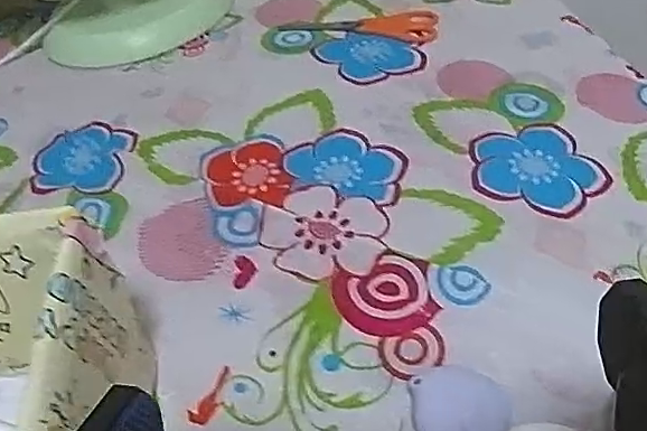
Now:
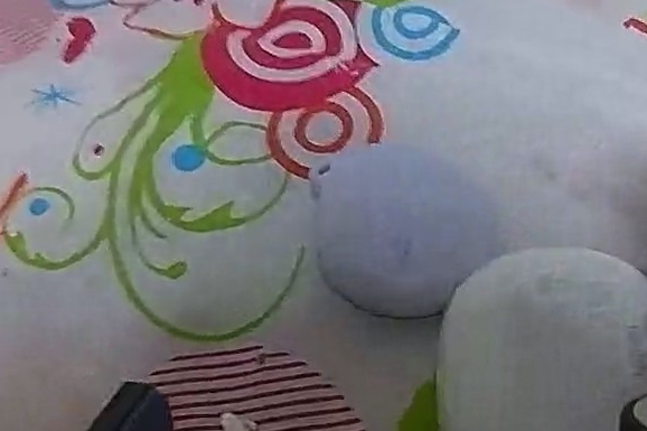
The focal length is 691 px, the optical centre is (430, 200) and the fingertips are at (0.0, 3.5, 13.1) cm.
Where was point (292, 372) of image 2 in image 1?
out of view
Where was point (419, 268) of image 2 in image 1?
out of view
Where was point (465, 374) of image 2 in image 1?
out of view
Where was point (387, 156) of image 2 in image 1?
[450, 370]
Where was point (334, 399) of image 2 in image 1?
out of view
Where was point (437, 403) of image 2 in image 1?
out of view
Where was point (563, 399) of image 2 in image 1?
out of view
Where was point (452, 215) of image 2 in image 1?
[489, 406]
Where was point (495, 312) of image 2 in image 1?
out of view
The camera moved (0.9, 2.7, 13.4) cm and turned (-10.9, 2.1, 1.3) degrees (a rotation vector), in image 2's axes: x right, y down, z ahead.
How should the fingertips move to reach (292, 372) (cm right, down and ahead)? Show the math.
In image 1: out of view, so can't triangulate
Depth ≈ 13.4 cm
Right of the camera ≈ -2.8 cm
Down from the camera ≈ 3.5 cm
Offset = (right, down, depth) - fingertips = (-2.8, 3.5, 13.4) - (0.0, 3.5, 13.1) = (-2.8, 0.0, 0.3) cm
If I closed now, would that point be between the fingertips? maybe
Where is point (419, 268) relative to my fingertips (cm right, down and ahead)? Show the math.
In image 1: out of view, so can't triangulate
Depth ≈ 14.2 cm
Right of the camera = (x - centre x) × depth / focal length = (419 - 430) × 14.2 / 691 = -0.2 cm
Down from the camera = (y - centre y) × depth / focal length = (268 - 200) × 14.2 / 691 = 1.4 cm
Offset = (right, down, depth) - fingertips = (-0.2, 1.4, 14.2) - (0.0, 3.5, 13.1) = (-0.2, -2.1, 1.1) cm
If I closed now, would that point be between the fingertips? no
